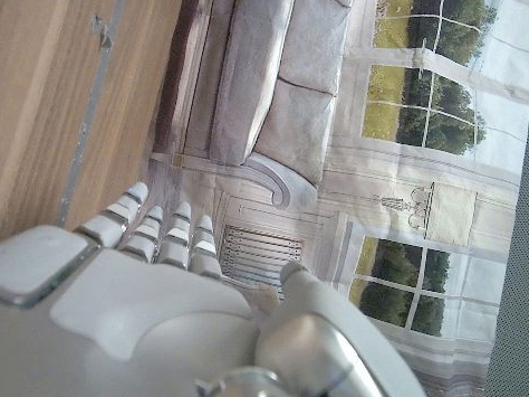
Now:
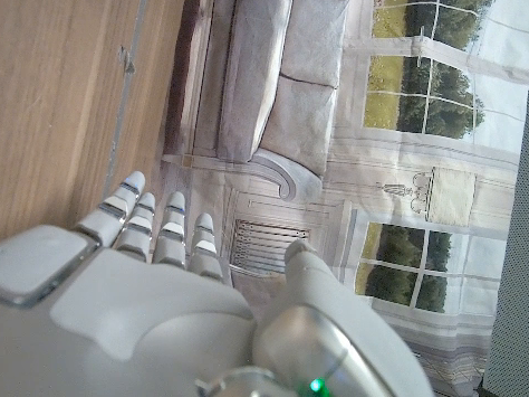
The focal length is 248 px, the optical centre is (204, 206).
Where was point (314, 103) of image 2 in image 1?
[312, 109]
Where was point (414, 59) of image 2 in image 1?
[416, 71]
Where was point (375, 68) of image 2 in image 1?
[376, 78]
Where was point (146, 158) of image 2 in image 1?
[132, 153]
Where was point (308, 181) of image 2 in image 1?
[303, 190]
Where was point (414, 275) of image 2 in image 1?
[410, 295]
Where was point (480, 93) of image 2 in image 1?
[482, 110]
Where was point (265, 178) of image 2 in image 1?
[258, 183]
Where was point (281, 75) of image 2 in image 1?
[279, 78]
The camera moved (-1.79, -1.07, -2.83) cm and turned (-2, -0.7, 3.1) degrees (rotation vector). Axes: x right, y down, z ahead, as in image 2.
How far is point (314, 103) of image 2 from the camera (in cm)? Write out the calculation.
In image 1: (312, 109)
Lens distortion: small, but non-square pixels can throw off triangulation
Depth ≈ 55.0 cm
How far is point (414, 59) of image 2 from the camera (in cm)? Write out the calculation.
In image 1: (416, 71)
Lens distortion: small, but non-square pixels can throw off triangulation
Depth ≈ 52.4 cm
